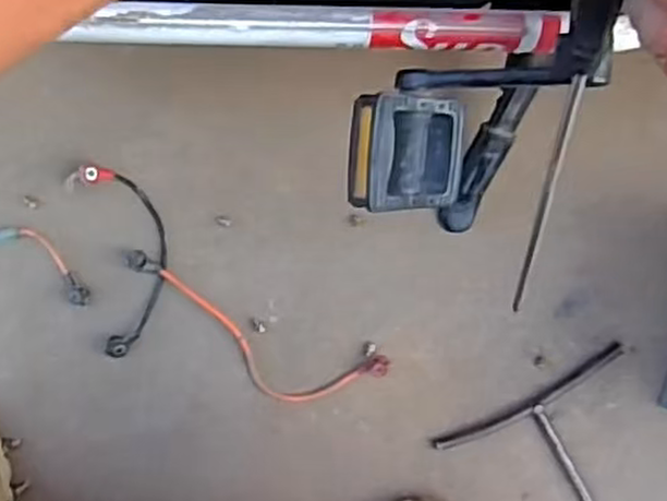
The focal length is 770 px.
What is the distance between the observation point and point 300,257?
65.2 centimetres

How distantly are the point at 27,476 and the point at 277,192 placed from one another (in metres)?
0.325

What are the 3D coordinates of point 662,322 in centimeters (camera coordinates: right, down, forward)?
(28.0, 6.4, 68.9)

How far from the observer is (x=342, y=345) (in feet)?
2.167

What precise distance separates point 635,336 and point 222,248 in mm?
363

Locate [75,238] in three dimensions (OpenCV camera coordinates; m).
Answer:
(-0.216, -0.010, 0.634)

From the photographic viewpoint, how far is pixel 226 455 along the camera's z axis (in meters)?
0.649

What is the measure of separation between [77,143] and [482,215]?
1.132ft

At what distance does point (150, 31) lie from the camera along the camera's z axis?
1.328 feet

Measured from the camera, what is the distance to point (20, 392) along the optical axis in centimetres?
63.5

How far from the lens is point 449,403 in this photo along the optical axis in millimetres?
667

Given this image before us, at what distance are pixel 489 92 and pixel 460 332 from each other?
19.7cm

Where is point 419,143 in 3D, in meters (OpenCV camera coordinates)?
(0.046, -0.058, 0.445)

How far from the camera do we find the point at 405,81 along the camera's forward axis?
442 mm

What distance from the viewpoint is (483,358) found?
67.2 centimetres

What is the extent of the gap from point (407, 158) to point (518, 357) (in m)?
0.293

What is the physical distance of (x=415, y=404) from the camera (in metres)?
0.665

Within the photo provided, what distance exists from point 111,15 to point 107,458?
1.286 ft
